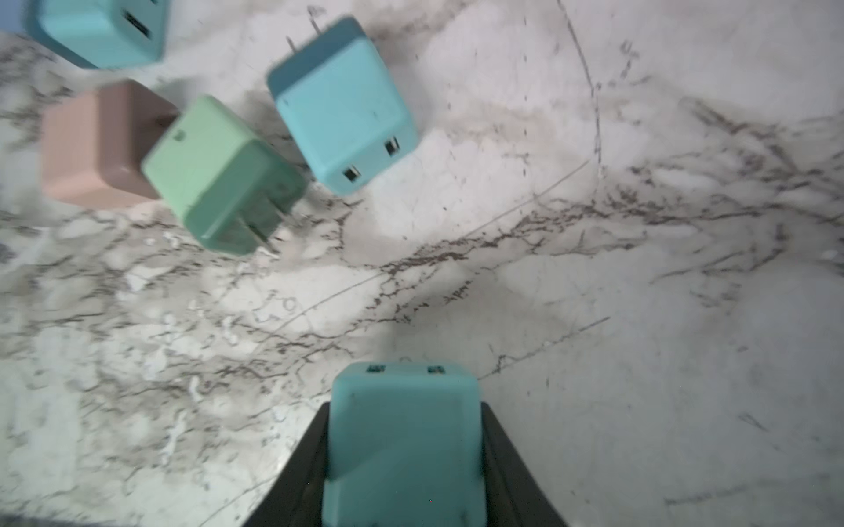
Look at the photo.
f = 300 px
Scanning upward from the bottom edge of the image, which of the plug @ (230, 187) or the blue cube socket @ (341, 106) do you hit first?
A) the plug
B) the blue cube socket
A) the plug
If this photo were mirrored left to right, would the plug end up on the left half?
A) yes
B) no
B) no
